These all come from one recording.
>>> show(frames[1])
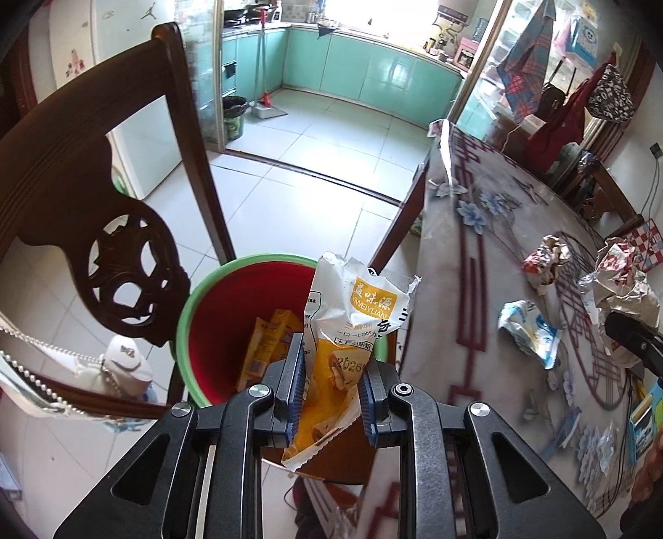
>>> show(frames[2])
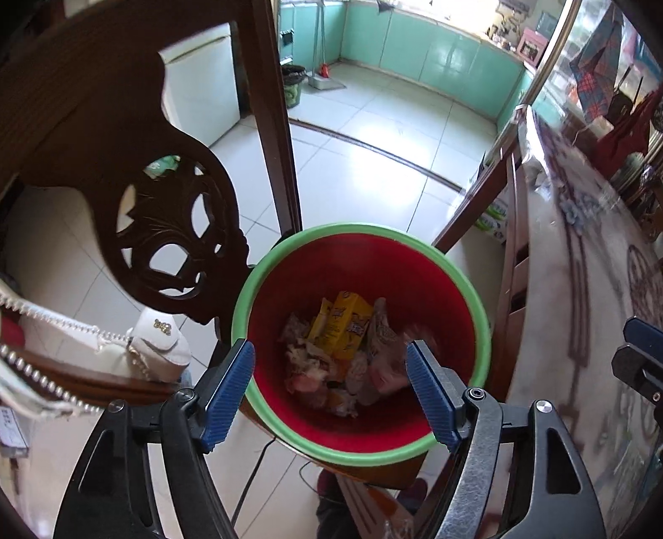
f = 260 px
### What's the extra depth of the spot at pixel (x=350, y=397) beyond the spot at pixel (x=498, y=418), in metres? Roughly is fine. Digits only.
0.3

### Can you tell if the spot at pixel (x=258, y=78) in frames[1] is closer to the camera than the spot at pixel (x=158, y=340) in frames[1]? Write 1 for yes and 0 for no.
0

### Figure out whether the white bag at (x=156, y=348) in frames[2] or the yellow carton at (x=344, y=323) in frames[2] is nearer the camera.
white bag

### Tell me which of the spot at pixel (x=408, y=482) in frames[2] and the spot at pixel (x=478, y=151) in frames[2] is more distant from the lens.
spot at pixel (x=478, y=151) in frames[2]

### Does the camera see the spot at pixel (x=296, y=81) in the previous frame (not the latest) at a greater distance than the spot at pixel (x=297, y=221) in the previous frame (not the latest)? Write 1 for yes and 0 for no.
1

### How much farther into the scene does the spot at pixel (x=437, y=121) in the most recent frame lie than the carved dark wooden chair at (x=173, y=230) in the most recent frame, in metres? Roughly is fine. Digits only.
1.4

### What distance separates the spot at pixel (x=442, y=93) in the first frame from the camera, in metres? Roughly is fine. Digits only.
1.8

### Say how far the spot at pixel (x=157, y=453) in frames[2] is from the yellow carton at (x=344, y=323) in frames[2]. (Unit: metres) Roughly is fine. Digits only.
0.9

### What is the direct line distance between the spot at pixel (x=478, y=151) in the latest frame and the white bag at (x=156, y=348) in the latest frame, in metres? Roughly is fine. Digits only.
2.0

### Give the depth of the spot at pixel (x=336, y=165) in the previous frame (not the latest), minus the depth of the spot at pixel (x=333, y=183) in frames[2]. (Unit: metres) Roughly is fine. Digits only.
0.4

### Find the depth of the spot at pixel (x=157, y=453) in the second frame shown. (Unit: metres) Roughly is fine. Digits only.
0.6

